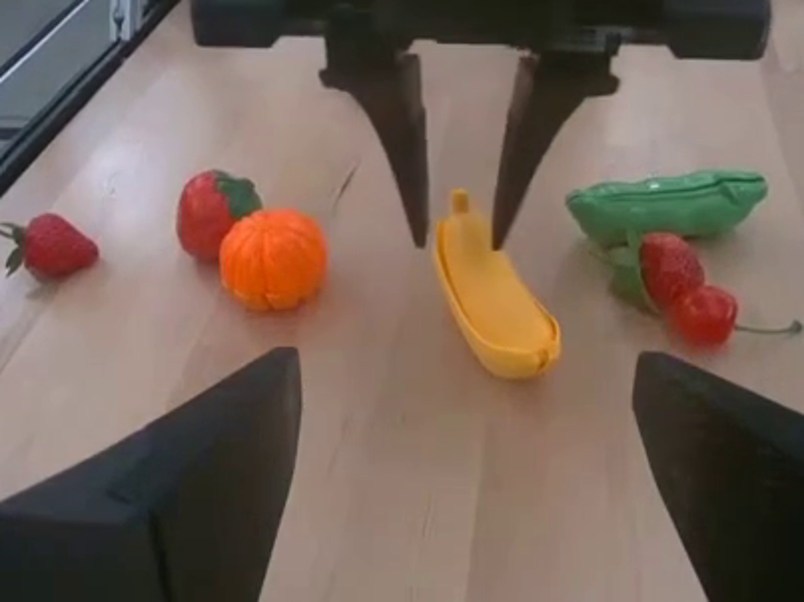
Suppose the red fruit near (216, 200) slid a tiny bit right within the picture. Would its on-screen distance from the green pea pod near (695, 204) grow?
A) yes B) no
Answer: B)
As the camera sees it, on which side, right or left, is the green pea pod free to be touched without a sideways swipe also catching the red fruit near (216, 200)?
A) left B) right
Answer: B)
